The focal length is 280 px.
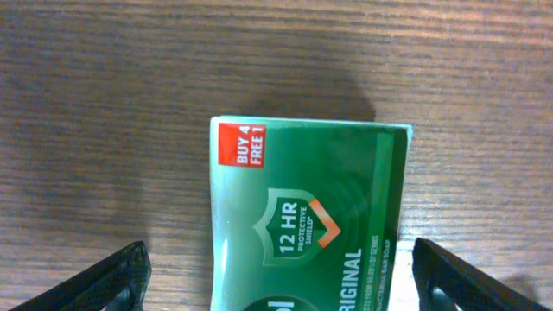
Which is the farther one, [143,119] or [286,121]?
[143,119]

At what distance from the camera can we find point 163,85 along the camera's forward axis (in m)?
0.102

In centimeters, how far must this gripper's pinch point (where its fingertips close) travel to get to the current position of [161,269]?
4.7

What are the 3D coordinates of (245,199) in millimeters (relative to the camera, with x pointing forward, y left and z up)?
(77, 8, -12)

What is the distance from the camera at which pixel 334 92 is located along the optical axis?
10.3 centimetres

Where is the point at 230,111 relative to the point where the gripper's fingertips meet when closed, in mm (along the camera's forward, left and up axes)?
(8, 16, 51)

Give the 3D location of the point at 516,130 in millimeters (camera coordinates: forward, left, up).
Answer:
(107, -94, 9)

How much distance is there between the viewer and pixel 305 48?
0.334 feet

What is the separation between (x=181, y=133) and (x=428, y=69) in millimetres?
94

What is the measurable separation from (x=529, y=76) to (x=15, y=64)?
0.620 ft

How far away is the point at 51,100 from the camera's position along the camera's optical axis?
0.101m

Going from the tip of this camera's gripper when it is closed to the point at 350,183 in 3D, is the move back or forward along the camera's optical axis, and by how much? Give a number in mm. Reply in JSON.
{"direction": "back", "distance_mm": 18}

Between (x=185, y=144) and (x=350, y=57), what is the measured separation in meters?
0.069

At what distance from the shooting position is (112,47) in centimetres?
9.9

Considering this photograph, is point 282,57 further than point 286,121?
Yes

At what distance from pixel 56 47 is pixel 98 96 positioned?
0.022 m

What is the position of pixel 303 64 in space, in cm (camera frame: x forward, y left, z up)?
(10.2, -1.1, 3.3)

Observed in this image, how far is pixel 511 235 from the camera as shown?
11.2 centimetres

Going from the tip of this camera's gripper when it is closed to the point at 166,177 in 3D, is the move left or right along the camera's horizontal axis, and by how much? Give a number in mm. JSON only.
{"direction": "left", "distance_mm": 40}

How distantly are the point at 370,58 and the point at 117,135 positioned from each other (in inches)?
3.82

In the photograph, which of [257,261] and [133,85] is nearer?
[257,261]

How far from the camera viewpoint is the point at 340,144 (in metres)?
0.076

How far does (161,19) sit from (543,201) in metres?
0.162

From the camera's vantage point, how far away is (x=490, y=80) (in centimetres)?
10.5

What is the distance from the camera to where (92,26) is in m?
0.098
